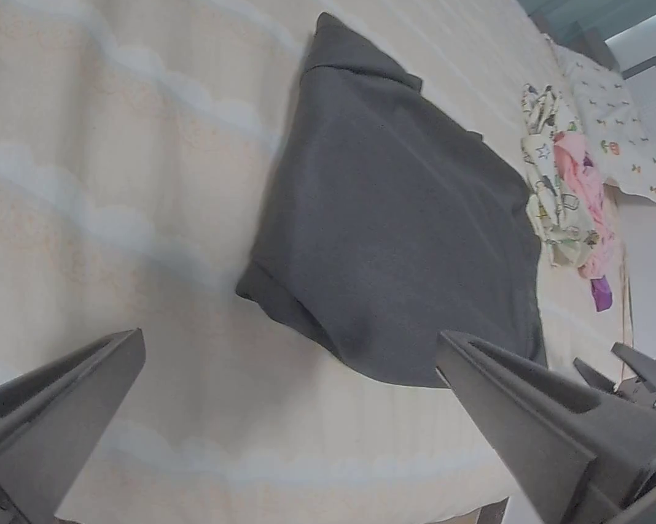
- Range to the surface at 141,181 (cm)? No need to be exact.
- Estimated at 12 centimetres.
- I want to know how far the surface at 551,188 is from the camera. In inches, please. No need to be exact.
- It's 15 inches away.
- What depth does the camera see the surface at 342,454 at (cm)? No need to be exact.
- Approximately 17 centimetres.
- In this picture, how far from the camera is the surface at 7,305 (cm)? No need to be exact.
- Estimated at 8 centimetres.
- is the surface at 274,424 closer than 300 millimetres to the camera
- Yep
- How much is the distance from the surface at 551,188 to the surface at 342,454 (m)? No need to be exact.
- Roughly 0.42 metres in a straight line.
